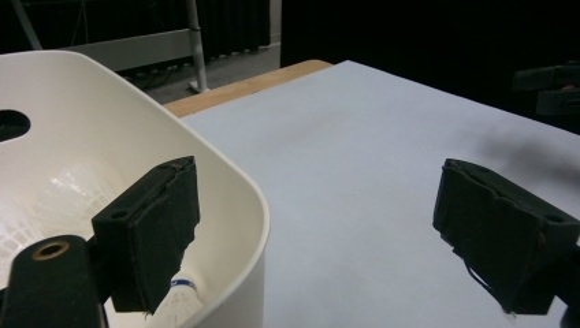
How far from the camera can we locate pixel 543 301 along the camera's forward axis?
0.07 metres

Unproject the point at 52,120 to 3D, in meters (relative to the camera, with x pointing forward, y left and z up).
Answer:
(0.242, 0.195, 0.036)

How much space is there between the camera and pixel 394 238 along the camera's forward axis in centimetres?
28.4

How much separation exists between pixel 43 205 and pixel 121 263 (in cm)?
26.5

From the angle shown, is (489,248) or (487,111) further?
(487,111)

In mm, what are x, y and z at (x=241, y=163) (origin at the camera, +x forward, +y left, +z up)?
(365, 60, 2)

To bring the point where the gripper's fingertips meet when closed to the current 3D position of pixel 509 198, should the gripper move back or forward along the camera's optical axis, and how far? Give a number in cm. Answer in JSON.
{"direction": "back", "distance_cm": 4.2}

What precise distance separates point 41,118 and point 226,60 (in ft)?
7.79

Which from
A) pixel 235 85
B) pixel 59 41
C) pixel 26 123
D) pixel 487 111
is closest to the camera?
pixel 26 123

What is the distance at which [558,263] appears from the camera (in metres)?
0.06

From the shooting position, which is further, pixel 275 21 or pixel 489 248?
pixel 275 21

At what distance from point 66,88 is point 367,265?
0.29m

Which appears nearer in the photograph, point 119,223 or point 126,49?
point 119,223

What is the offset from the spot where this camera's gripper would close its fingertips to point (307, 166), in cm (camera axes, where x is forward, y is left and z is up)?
(25.3, -1.1, 0.6)

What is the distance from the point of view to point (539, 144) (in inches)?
17.17

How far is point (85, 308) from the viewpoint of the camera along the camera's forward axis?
47 millimetres

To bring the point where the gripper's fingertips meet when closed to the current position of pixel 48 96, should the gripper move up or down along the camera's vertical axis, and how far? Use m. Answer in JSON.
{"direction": "up", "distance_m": 0.062}

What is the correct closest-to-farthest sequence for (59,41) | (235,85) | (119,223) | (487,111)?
(119,223) → (487,111) → (235,85) → (59,41)

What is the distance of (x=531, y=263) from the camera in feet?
0.21

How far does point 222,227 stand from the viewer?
162mm

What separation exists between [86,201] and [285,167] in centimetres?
20.6

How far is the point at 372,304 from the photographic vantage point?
9.08 inches

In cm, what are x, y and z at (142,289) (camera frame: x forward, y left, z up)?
(6.6, 3.3, -2.8)

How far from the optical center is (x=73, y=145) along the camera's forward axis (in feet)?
0.84

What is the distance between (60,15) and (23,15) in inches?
14.05

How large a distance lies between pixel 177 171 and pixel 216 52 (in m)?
2.57

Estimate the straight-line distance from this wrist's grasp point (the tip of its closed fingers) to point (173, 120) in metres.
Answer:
0.09
